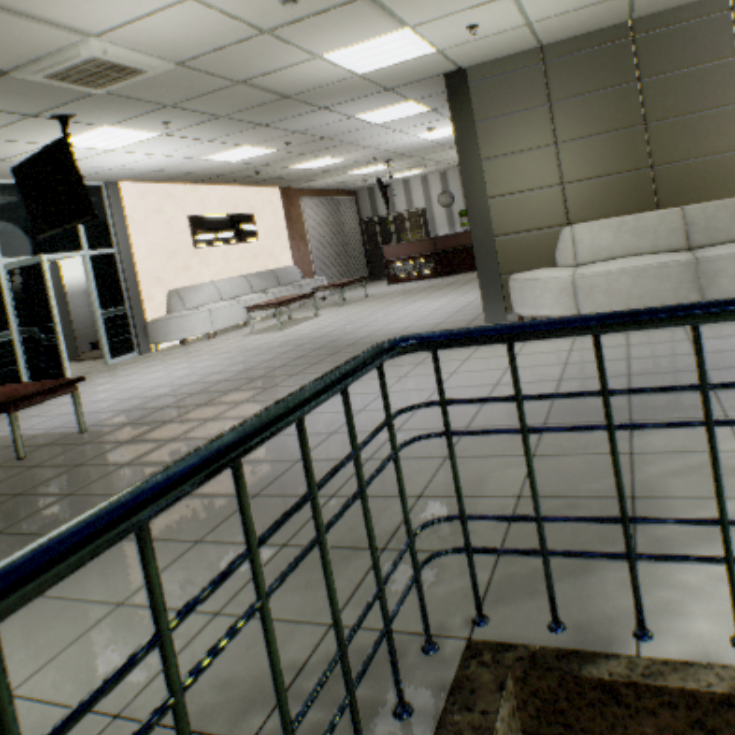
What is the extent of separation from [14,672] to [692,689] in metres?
2.25

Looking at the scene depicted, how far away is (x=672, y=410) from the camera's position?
3646 mm

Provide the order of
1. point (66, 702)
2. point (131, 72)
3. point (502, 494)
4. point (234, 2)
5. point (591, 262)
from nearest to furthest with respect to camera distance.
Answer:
point (66, 702) → point (502, 494) → point (234, 2) → point (131, 72) → point (591, 262)

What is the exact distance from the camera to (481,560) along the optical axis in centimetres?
249

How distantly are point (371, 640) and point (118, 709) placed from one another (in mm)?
813

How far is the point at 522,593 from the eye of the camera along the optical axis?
7.33ft

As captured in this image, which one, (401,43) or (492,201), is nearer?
(401,43)

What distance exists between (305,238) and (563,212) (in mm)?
11163

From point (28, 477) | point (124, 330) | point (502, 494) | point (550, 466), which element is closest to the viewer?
point (502, 494)

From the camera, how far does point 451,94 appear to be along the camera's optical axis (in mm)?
7212

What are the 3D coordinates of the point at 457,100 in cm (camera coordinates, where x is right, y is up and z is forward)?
(115, 343, 720)

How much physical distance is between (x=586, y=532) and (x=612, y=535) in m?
0.10

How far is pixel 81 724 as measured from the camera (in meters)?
2.04

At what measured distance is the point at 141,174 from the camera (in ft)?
35.2

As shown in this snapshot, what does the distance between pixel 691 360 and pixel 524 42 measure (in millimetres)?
4170

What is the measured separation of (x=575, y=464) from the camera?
3.17 meters

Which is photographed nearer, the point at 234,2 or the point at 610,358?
the point at 234,2

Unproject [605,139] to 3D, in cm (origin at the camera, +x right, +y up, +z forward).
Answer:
(282, 271, 671)

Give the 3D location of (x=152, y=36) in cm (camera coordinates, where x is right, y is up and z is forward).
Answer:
(-177, 272, 459)

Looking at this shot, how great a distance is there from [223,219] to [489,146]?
26.9 feet

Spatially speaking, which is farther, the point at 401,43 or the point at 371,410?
the point at 401,43

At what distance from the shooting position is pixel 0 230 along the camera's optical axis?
9.04 m

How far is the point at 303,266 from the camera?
1707 centimetres
